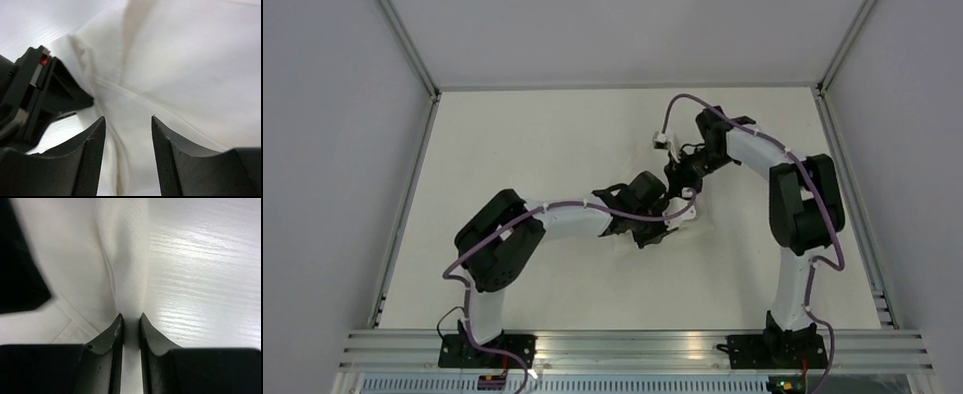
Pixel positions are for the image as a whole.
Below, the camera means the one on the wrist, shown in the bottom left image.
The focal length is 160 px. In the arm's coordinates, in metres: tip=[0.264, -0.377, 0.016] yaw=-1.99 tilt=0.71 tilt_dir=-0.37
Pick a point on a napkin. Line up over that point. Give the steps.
Napkin: at (126, 259)
Spot straight below the gripper: (131, 316)
Offset right in the picture: about -0.003 m
Offset up in the picture: about 0.051 m
Picture right, in the arm's axes = (cos(yaw), sin(yaw)) = (cos(-1.99), sin(-1.99)) = (-0.407, -0.913)
Picture up, in the arm's axes = (-sin(yaw), cos(yaw)) = (0.913, -0.407)
Move = offset right * picture right + offset up * picture up = -0.003 * (-0.407, -0.913) + 0.051 * (0.913, -0.407) = (0.048, -0.018) m
Goal = tip + move = (0.264, -0.377) + (0.048, -0.018) = (0.312, -0.395) m
Length of the move = sqrt(0.048^2 + (-0.018)^2) = 0.051 m
Already lined up (within 0.02 m)? 0.051 >= 0.02, so no
